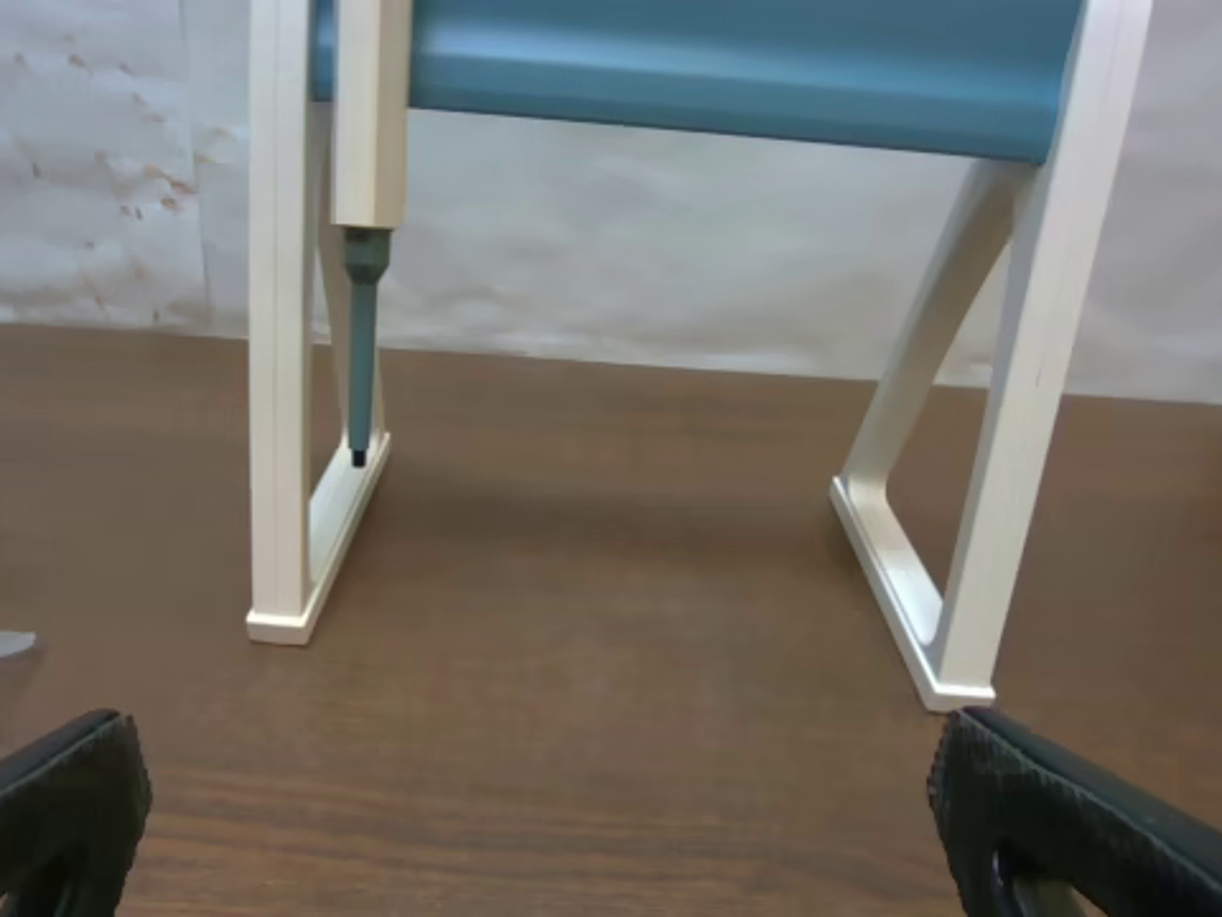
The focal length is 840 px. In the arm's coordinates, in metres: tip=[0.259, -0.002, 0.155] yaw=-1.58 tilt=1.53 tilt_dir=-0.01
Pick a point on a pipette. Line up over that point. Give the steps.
Pipette: at (360, 243)
Spot straight below the gripper: below the picture
Offset right in the picture ≈ -0.066 m
Offset up in the picture ≈ 0.218 m
Picture right, in the arm's axes = (cos(yaw), sin(yaw)) = (cos(-1.58), sin(-1.58)) = (-0.009, -1.000)
Picture up, in the arm's axes = (-sin(yaw), cos(yaw)) = (1.000, -0.009)
Move = offset right × picture right + offset up × picture up = -0.066 × (-0.009, -1.000) + 0.218 × (1.000, -0.009) = (0.219, 0.064) m
Target = tip + move = (0.259, -0.002) + (0.219, 0.064) = (0.478, 0.062) m
Length of the move = √(0.219² + 0.064²) = 0.228 m
Already lined up (within 0.02 m)? 0.228 ≥ 0.02, so no
